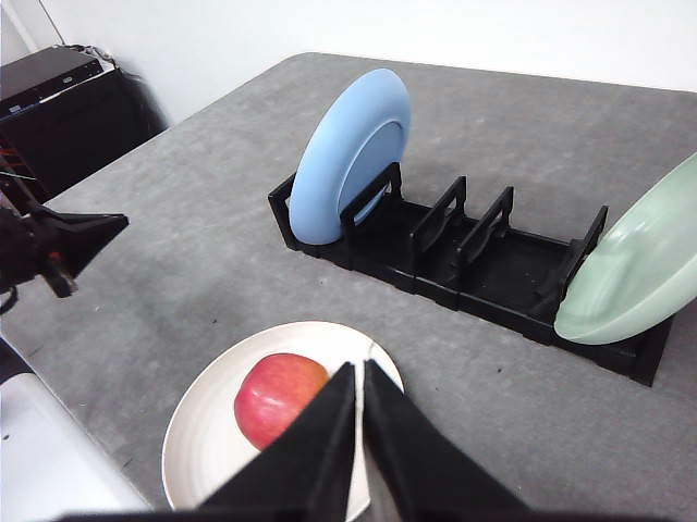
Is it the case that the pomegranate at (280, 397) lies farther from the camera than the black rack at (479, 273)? No
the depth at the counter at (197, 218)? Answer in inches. 27.2 inches
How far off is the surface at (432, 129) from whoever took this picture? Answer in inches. 29.0 inches
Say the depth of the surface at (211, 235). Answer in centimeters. 65.3 centimeters
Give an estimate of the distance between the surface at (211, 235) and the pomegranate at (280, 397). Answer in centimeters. 33.9 centimeters
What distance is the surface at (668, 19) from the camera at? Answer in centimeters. 63.3 centimeters
